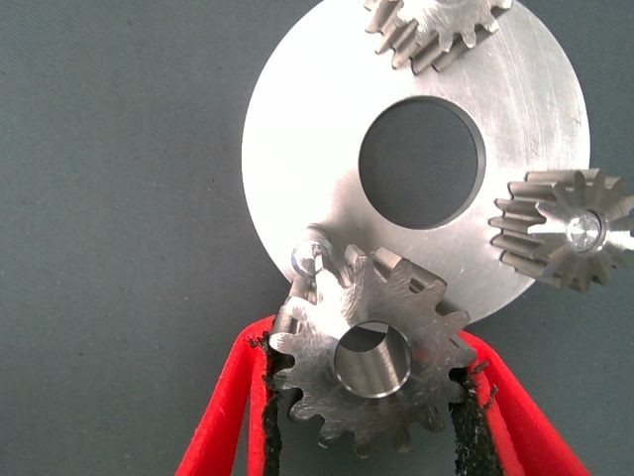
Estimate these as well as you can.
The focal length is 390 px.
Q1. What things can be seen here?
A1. Three metal gears, a round plate, a peg, gripper fingers

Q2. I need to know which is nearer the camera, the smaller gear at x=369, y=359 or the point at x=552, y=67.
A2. The smaller gear at x=369, y=359.

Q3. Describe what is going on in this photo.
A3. A red and black gripper holds a metal gear with a hole through its middle, close to a peg on a round silver plate. Two other gears sit on the plate, which also has a large hole in its center. Everything is over a plain dark grey surface.

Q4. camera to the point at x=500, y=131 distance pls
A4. 15.3 cm.

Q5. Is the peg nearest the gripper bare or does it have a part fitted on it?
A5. It is bare, with nothing fitted on it.

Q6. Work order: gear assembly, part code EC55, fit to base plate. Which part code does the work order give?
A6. EC55

